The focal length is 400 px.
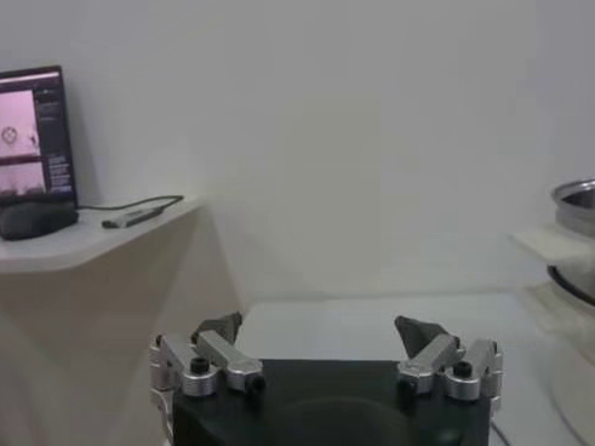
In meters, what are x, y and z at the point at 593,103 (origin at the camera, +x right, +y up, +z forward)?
(0.455, 0.183, 0.599)

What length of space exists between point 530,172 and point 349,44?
358 millimetres

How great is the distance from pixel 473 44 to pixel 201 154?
0.485 metres

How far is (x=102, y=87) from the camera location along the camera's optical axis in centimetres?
73.3

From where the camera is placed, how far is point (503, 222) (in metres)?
0.653

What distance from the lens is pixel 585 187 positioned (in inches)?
16.40

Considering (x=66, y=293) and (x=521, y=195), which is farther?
(x=66, y=293)

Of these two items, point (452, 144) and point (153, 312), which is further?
point (153, 312)

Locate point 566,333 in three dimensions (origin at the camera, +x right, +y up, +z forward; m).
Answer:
(0.217, -0.089, 0.314)

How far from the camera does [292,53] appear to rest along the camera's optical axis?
66.1 cm

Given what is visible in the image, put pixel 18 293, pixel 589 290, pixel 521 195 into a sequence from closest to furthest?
pixel 589 290 → pixel 521 195 → pixel 18 293

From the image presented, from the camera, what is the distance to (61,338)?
34.33 inches

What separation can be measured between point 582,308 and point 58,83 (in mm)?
844

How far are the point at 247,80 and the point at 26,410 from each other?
2.990 feet

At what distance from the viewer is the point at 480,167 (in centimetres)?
64.4

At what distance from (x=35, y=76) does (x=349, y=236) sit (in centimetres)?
63.9

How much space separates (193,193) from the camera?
29.21 inches

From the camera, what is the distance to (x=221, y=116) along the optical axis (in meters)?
0.704

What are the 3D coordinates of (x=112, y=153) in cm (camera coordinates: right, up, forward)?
(-34.9, 13.1, 75.6)

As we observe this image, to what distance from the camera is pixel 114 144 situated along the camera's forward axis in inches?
29.57

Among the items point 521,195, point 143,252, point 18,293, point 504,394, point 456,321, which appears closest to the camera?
point 504,394

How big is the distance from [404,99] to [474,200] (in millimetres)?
202
